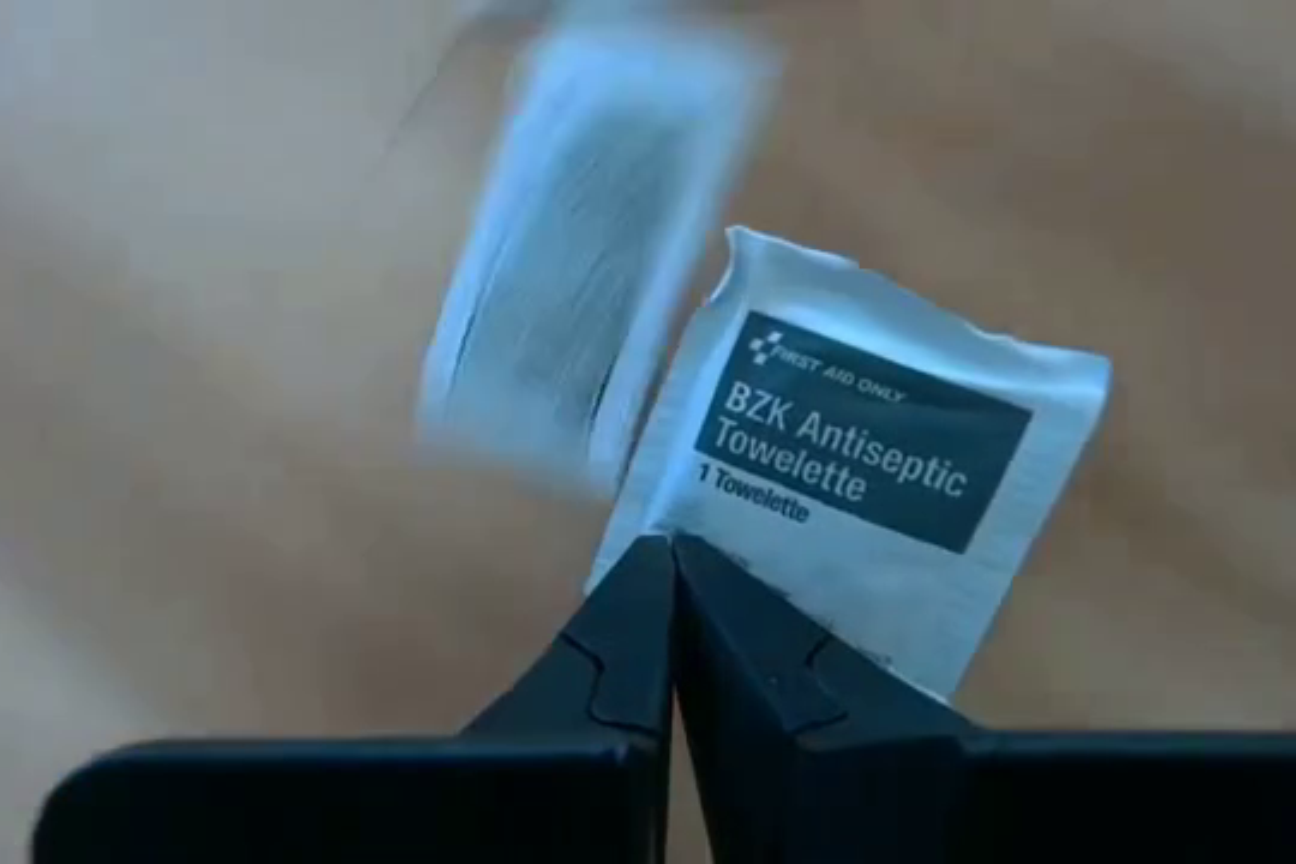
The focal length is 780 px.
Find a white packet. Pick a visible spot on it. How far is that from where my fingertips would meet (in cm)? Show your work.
Where the fingertips would meet: at (675, 566), depth ≈ 10.9 cm
White packet: at (870, 430), depth ≈ 11.2 cm
Forward = object depth - fingertip depth = 11.2 - 10.9 = 0.3 cm
Right of the fingertips ≈ 2.8 cm
Down from the fingertips ≈ -1.9 cm
Total distance = √(forward² + right² + down²) = √(0.3² + 2.8² + (-1.9)²) = 3.4 cm
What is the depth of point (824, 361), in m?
0.11
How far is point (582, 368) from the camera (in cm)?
12.5
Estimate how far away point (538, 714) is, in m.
0.06
